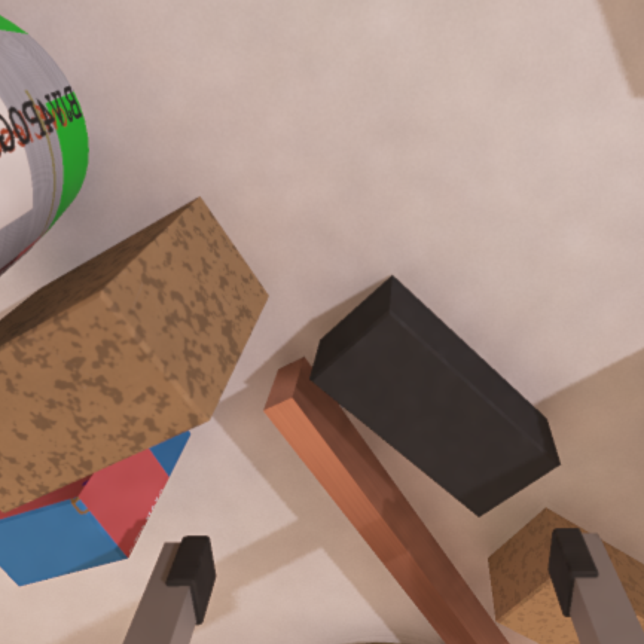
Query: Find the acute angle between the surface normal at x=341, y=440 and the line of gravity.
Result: 90 degrees
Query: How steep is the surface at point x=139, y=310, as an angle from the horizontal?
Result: 90 degrees
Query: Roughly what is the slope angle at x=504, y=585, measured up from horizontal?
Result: 90 degrees
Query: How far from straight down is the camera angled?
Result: 30 degrees
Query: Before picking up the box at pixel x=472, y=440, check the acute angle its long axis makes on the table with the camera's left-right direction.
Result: 42 degrees
